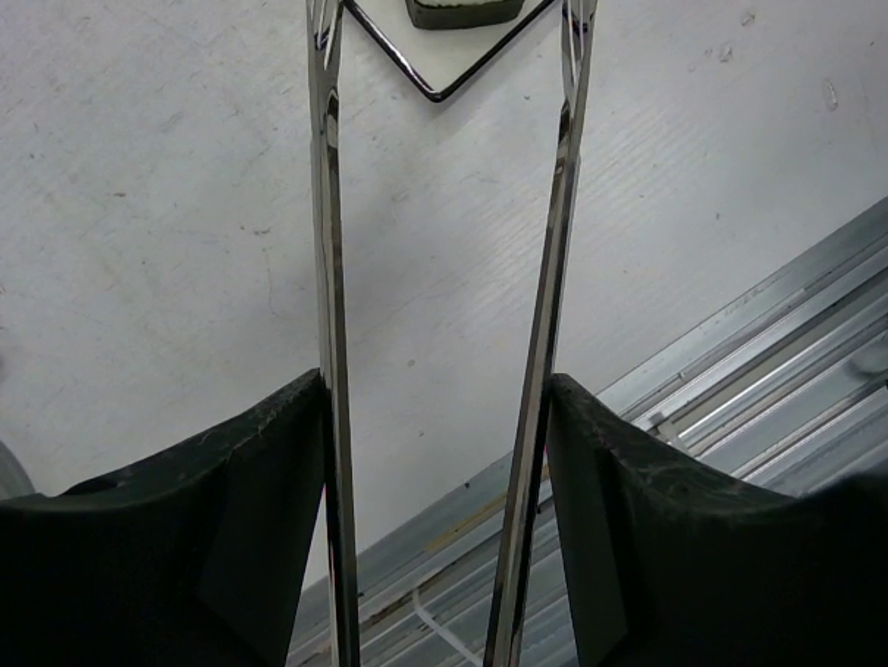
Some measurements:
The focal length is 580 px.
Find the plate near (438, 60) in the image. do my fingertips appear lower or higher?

lower

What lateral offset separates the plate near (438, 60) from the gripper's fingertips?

left: 3 millimetres

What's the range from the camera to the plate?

211 millimetres

